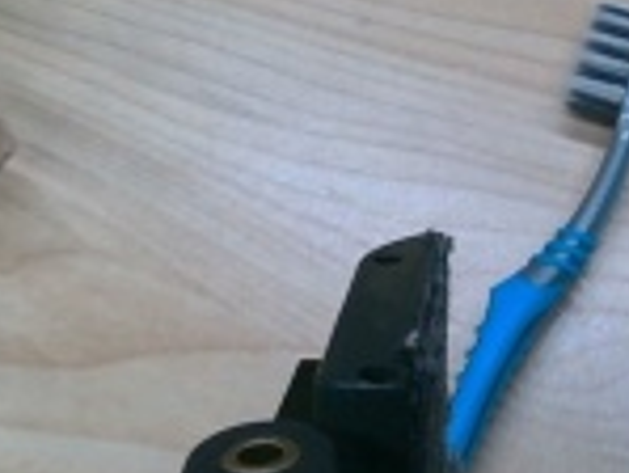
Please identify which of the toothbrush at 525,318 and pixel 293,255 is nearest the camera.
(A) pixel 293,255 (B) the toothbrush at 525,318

B

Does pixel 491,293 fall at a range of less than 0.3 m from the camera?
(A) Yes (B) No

A

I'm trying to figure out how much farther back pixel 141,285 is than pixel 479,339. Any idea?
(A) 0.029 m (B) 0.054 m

A

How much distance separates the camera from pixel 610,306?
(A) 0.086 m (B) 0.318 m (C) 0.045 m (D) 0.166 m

D

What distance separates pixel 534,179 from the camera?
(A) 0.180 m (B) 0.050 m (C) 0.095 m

A

